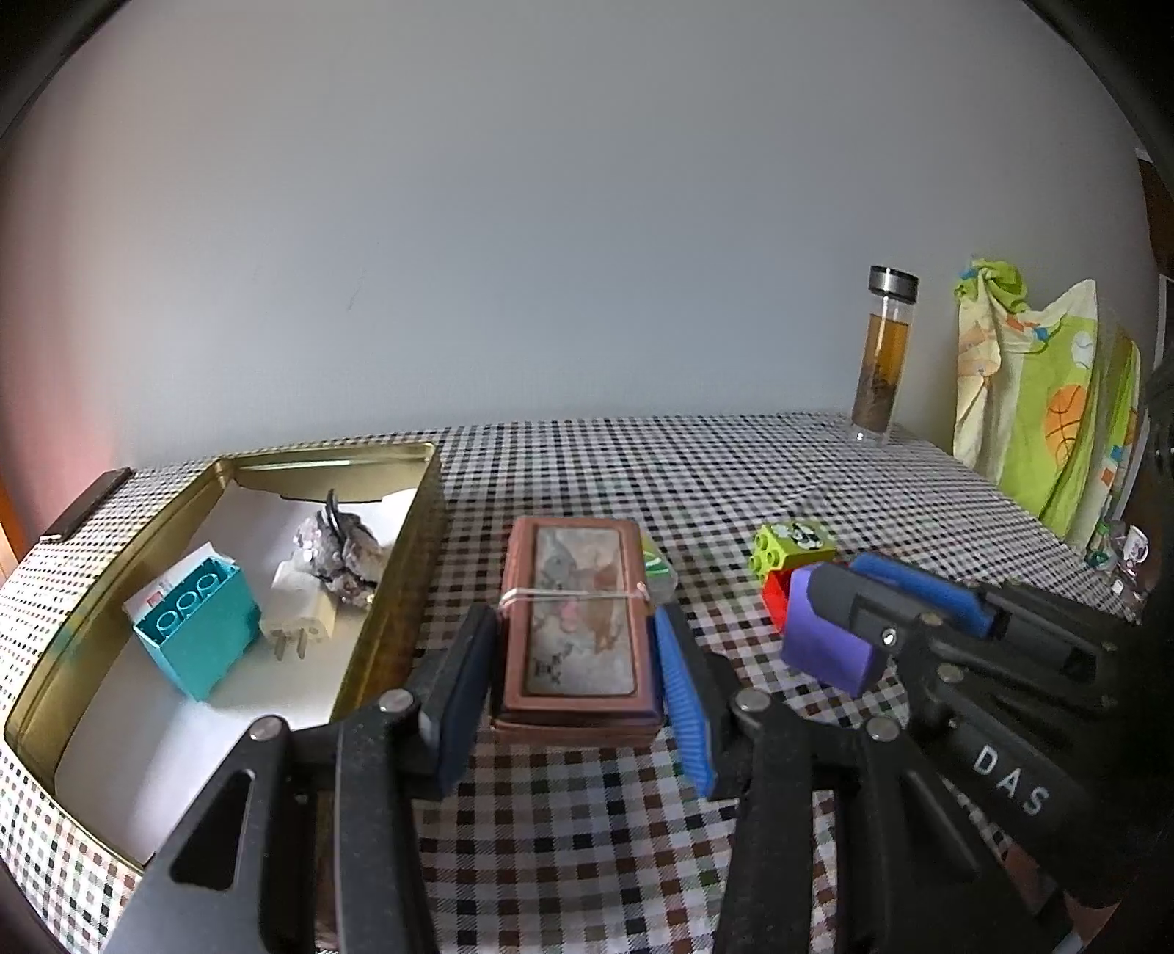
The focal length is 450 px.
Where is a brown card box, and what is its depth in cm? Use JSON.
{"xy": [577, 674], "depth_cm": 10.4}
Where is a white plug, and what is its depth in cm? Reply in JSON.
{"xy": [299, 610], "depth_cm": 18.0}
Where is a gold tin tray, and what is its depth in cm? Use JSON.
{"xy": [344, 465], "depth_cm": 29.0}
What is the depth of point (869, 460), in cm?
41.2
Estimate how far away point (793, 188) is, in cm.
37.6
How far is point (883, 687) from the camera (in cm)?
17.2
